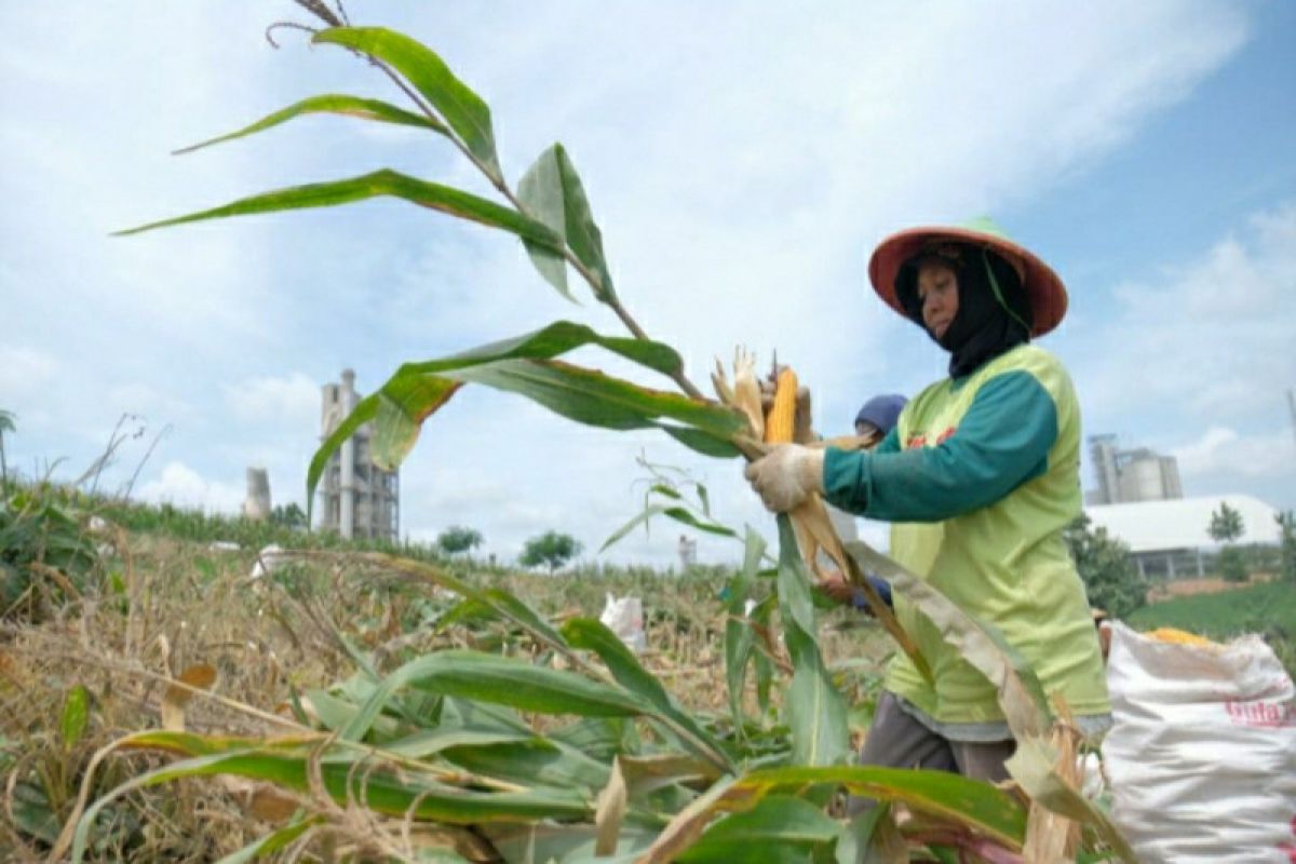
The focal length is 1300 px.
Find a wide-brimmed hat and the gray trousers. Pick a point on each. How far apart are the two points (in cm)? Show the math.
Wide-brimmed hat: at (980, 239), depth ≈ 244.5 cm
Gray trousers: at (926, 748), depth ≈ 245.2 cm
Difference in the image plane ≈ 96.7 cm
Depth difference = 245.2 − 244.5 = 0.7 cm
Distance = √(difference in the image plane² + depth difference²) = √(96.7² + 0.7²) = 96.7 cm
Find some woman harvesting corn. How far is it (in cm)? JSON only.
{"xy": [968, 496], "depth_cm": 222.4}
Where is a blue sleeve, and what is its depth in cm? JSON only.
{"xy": [953, 462], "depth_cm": 222.0}
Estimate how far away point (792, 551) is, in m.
2.203
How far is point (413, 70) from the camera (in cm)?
213.1
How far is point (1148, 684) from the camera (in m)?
2.284
